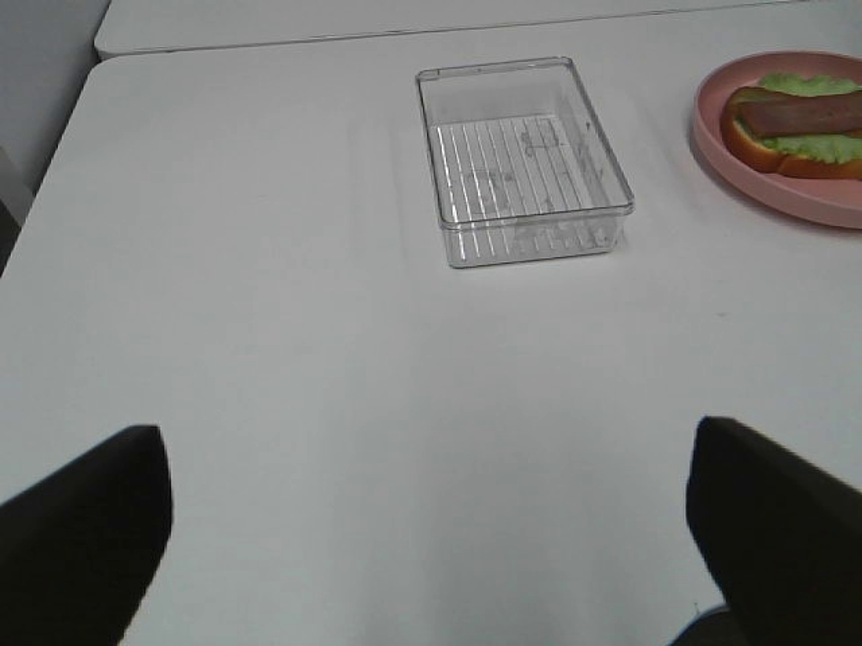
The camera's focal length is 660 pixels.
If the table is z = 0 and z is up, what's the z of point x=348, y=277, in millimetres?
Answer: 0 mm
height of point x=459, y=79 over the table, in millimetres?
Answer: 40 mm
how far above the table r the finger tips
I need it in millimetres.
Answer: 243 mm
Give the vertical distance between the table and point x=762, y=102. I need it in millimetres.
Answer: 30 mm
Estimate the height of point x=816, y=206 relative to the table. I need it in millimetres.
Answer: 23 mm
